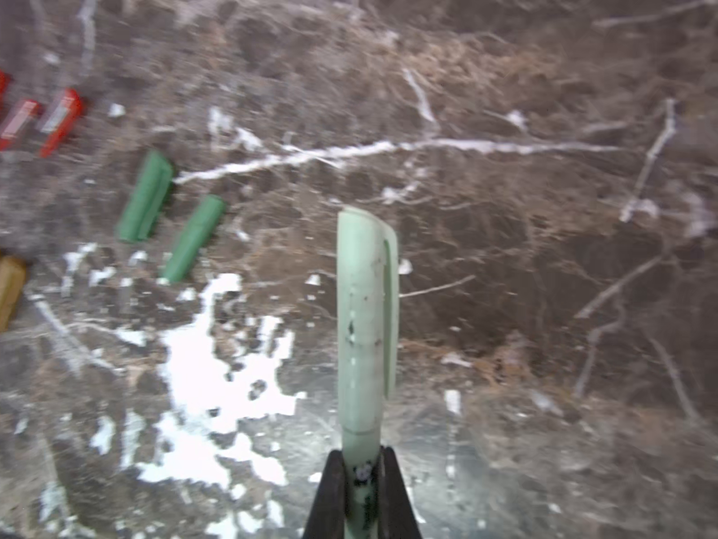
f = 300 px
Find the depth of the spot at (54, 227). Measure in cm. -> Approximately 22.6 cm.
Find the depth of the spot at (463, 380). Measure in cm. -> Approximately 15.4 cm.
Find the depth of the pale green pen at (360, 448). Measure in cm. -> Approximately 8.4 cm.
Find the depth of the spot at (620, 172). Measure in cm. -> Approximately 14.2 cm.
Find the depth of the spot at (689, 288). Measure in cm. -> Approximately 13.4 cm.
